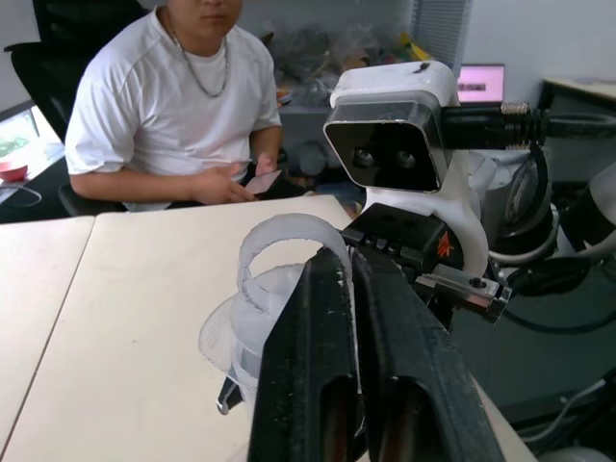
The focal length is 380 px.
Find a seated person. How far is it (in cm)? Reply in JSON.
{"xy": [173, 107], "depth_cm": 80.8}
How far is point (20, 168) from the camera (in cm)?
125.5
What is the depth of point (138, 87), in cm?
75.2
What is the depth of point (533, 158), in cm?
22.2
